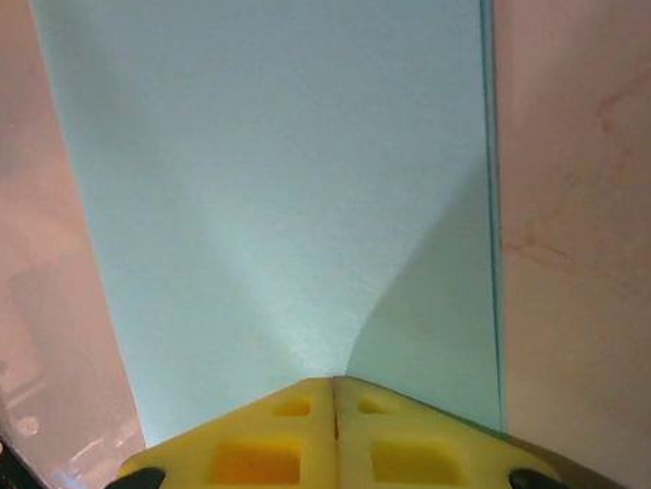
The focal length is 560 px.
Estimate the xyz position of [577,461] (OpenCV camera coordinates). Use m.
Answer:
(0.030, 0.026, 0.069)

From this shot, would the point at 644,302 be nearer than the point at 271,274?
Yes

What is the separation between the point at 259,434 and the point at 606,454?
0.042 metres

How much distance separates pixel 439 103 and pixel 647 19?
0.071ft

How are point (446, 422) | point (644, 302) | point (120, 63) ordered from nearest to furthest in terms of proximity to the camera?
point (644, 302)
point (446, 422)
point (120, 63)

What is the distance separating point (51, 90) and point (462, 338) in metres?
0.104

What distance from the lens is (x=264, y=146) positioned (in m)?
0.082

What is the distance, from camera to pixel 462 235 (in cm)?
6.6

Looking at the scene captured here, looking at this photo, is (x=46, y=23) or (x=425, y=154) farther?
(x=46, y=23)

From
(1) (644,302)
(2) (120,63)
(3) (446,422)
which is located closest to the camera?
(1) (644,302)

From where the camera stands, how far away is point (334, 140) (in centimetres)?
7.3

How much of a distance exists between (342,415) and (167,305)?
2.46 inches

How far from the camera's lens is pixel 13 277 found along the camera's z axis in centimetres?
20.7

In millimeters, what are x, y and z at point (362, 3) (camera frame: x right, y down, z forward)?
(4, -27, 61)

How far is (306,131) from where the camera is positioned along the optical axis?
0.075 meters

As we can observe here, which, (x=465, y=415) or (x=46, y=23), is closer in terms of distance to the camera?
(x=465, y=415)

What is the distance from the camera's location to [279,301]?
9.6 centimetres

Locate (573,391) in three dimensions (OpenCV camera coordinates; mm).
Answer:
(28, 17, 65)

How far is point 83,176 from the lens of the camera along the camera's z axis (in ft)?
0.426

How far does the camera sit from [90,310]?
0.163 m

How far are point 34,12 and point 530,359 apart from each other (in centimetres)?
11.5

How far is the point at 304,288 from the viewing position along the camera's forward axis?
90mm

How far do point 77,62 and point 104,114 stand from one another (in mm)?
12
